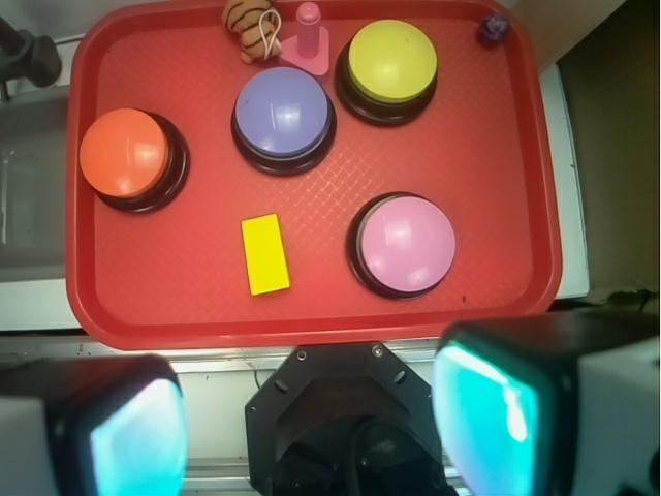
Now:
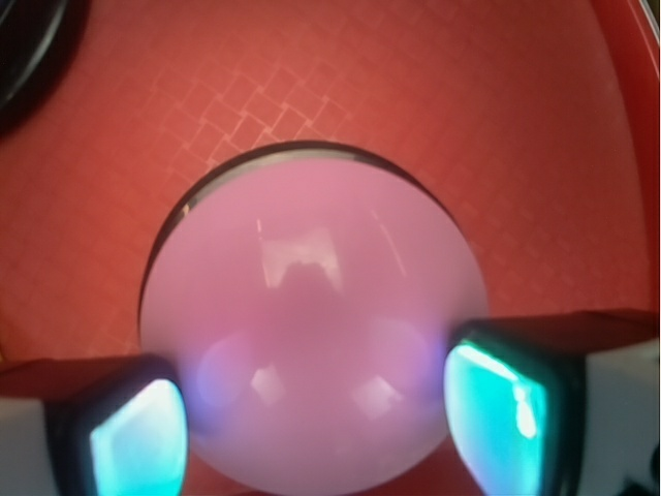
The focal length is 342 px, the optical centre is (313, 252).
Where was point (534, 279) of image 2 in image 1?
[477, 254]
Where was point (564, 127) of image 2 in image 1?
[497, 201]
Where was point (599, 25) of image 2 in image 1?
[523, 161]
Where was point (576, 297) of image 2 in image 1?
[494, 265]
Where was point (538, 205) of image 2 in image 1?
[482, 227]
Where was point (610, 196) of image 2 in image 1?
[514, 229]
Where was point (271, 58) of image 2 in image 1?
[395, 163]
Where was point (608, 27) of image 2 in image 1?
[526, 163]
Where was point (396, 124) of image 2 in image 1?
[433, 191]
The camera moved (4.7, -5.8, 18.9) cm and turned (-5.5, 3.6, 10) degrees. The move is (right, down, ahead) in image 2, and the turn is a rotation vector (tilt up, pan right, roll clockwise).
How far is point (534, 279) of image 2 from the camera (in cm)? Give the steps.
Match in image 1: (477, 254)
Lens distortion: too large to triangulate
Estimated depth: about 10.7 cm
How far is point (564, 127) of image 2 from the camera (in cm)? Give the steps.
Match in image 1: (497, 201)
Lens distortion: too large to triangulate
Estimated depth: about 10.6 cm
